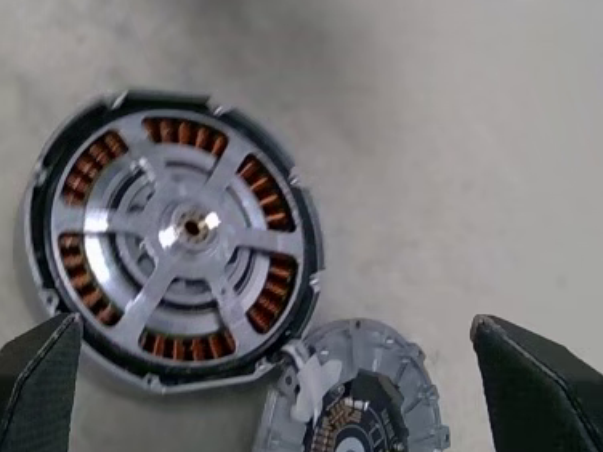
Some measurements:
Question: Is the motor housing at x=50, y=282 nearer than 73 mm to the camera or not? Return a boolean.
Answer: False

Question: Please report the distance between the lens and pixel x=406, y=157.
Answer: Maybe 10.2 in.

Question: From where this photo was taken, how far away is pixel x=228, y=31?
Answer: About 9.3 in from the camera.

